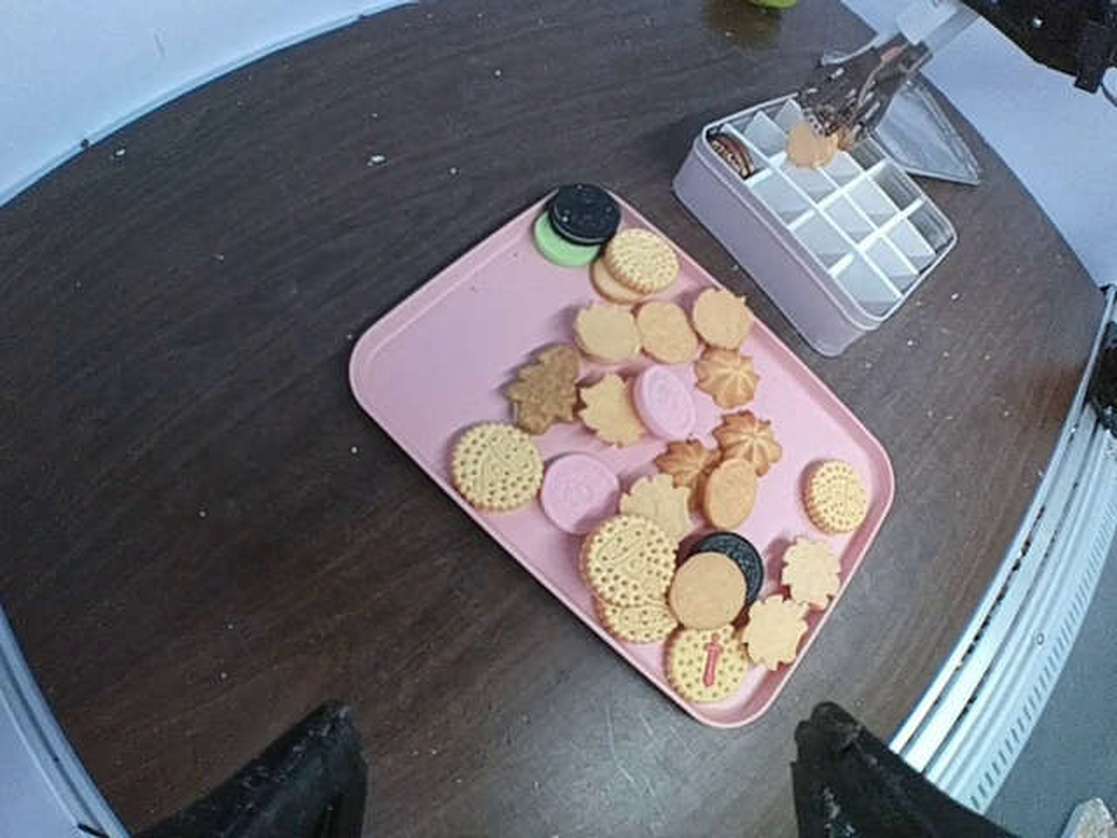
Operator: Scanned at equal distance, which of the round golden cookie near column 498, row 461 or the white divided box near column 840, row 240 would fill fewer pixels of a time-of-flight sensor's image?
Robot: the round golden cookie
Operator: If a gripper can open just wide enough to grasp the white divided box near column 840, row 240, can it open wide enough to grasp the round golden cookie?
Robot: yes
Operator: Which side edge of the image, left or right, would the white divided box near column 840, row 240 reach if pushed sideways along the longest route out?
Robot: left
